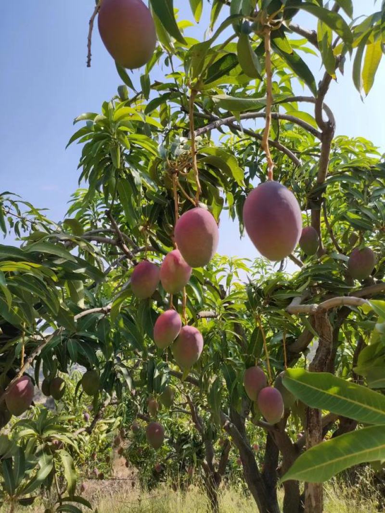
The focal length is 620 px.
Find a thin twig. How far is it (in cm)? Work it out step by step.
Position in the image: (268, 104)
Endpoints: (268, 27), (268, 179)
Size in pixels = 179 - 27 = 152 px
Actual size ≈ 21.7 cm
Depth = focal length × actual size / size in pixels = 620 × 21.7 / 152 = 88.5 cm
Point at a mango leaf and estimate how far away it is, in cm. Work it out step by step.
Position in the image: (326, 47)
Endpoints: (320, 20), (332, 77)
Size in pixels = √((332 - 320)² + (77 - 20)²) = 58 px
Actual size ≈ 10.2 cm
Depth = focal length × actual size / size in pixels = 620 × 10.2 / 58 = 109.0 cm
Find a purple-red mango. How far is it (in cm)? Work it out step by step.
Position in the image: (273, 220)
Endpoints: (266, 182), (279, 260)
Size in pixels = √((279 - 266)² + (260 - 182)²) = 79 px
Actual size ≈ 12.3 cm
Depth = focal length × actual size / size in pixels = 620 × 12.3 / 79 = 96.5 cm
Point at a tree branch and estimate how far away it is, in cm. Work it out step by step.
Position in the image: (256, 116)
Endpoints: (196, 130), (320, 133)
Size in pixels = √((320 - 196)² + (133 - 130)²) = 124 px
Actual size ≈ 34.0 cm
Depth = focal length × actual size / size in pixels = 620 × 34.0 / 124 = 170.0 cm
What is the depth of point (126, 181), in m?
1.902
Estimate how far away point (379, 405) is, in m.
1.055
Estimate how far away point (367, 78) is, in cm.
132.8
